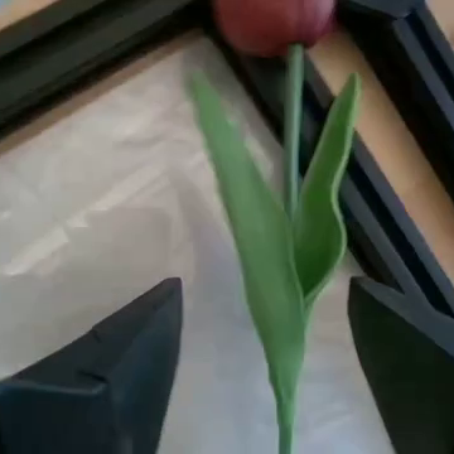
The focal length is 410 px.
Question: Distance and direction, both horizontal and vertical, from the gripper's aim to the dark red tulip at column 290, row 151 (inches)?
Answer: right: 0.4, up: 1.2

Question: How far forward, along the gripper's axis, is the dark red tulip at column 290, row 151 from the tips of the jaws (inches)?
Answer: 1.6

